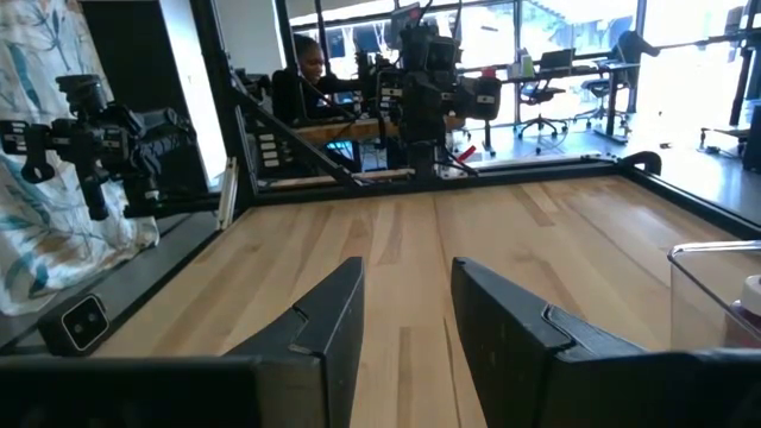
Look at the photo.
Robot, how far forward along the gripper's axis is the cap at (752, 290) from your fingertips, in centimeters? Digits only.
9
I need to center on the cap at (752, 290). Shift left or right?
right
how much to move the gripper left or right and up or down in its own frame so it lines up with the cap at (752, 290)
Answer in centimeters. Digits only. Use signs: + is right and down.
[20, 6]
